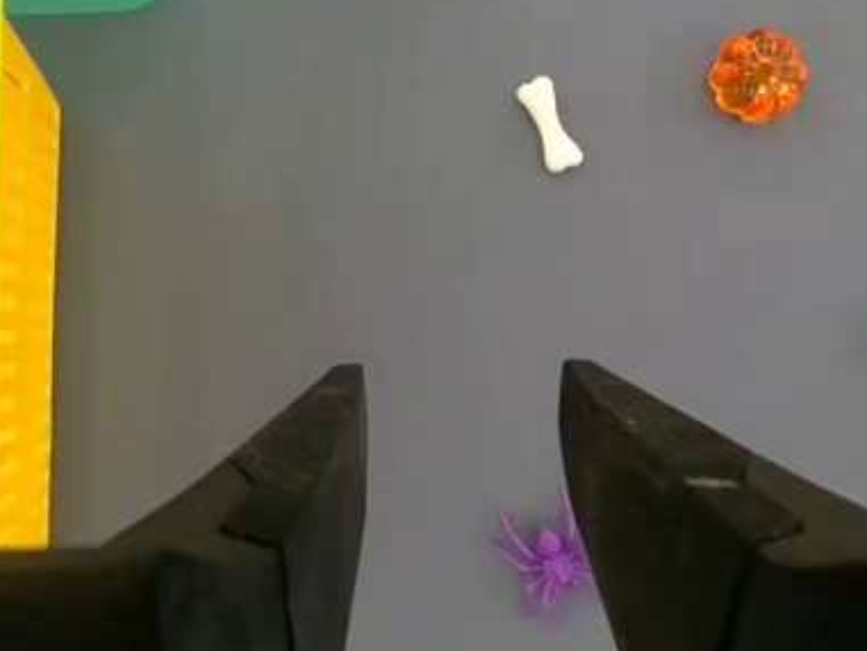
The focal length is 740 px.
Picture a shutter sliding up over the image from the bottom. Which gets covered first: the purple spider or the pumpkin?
the purple spider
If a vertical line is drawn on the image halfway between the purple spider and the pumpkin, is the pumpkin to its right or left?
right
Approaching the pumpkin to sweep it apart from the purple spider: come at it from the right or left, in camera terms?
left
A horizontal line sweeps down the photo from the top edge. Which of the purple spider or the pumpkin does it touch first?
the pumpkin
